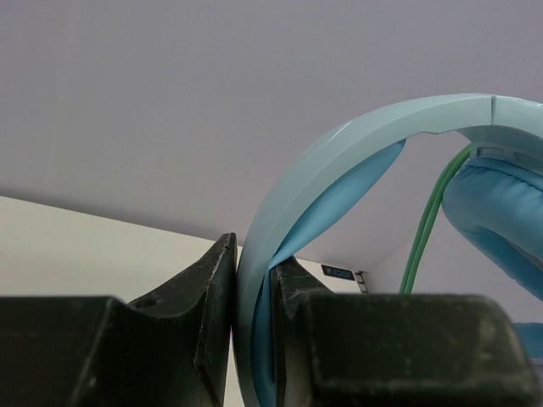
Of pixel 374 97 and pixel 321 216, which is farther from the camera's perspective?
pixel 374 97

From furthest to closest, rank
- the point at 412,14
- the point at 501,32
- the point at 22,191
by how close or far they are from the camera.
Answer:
the point at 22,191, the point at 501,32, the point at 412,14

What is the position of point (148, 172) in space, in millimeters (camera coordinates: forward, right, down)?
(595, -210, -61)

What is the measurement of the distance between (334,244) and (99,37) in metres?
0.644

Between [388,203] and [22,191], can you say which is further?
[388,203]

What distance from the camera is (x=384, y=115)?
11.1cm

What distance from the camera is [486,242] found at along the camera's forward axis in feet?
0.490

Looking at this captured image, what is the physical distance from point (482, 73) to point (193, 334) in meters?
0.664

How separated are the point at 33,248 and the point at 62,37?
0.328 metres

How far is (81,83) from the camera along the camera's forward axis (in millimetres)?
467

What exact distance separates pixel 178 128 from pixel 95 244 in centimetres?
26.0

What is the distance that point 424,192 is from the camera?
0.747m

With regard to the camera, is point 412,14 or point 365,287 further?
point 365,287

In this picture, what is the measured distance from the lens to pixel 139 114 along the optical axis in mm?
515

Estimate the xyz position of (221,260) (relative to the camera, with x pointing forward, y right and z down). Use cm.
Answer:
(11.1, -1.4, 1.8)

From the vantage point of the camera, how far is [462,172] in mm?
143

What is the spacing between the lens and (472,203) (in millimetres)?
139

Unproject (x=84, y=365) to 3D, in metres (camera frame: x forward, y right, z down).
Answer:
(0.035, -0.019, 0.017)

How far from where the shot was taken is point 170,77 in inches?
18.99

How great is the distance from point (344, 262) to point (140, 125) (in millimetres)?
621

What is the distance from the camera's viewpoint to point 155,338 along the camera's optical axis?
49 mm

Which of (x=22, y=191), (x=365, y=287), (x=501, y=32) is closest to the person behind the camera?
(x=501, y=32)
